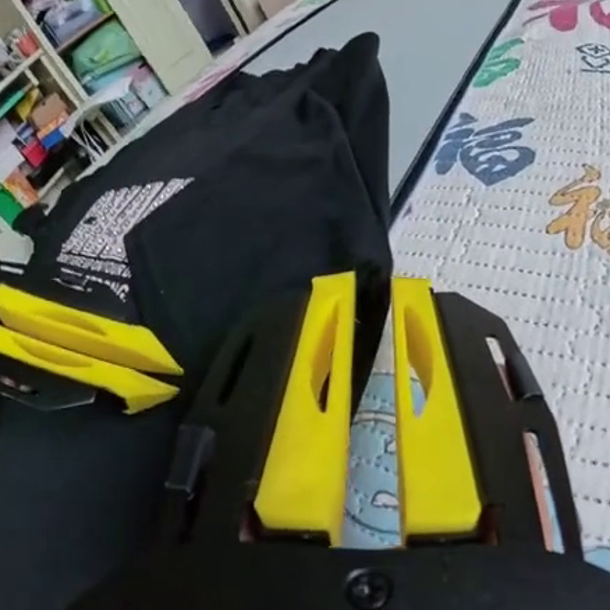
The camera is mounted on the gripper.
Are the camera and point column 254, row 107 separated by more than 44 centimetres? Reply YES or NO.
YES
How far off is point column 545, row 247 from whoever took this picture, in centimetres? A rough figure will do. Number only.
24
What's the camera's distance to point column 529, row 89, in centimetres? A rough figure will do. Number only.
34
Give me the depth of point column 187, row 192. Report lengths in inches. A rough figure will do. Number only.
19
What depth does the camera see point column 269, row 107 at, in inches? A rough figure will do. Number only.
22
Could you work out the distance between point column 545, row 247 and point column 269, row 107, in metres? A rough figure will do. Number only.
0.48
